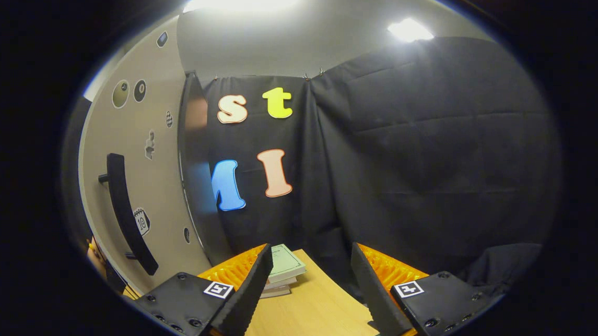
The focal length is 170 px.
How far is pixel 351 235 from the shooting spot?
0.80m

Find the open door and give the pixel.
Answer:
(148,169)

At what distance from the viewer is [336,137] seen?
89.5 cm

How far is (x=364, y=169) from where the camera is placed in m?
0.76

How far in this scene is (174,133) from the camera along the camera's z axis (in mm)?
330

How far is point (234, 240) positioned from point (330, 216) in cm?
58.4

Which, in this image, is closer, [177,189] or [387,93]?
[177,189]

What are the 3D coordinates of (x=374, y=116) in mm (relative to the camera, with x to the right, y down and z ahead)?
(357, -289, 704)

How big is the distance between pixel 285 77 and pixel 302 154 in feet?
2.24

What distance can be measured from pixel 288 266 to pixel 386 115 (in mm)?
857

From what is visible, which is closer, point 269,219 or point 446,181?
point 446,181

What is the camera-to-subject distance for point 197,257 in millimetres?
307

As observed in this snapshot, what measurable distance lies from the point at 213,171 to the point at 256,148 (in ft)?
0.91

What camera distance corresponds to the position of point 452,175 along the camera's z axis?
1.430 feet

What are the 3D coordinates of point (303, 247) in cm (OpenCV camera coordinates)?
(2.2, 57.2, 94.5)

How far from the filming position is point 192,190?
1.266 feet

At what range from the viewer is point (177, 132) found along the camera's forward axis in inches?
13.69

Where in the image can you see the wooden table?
(311, 315)

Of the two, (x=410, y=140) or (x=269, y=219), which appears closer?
(x=410, y=140)
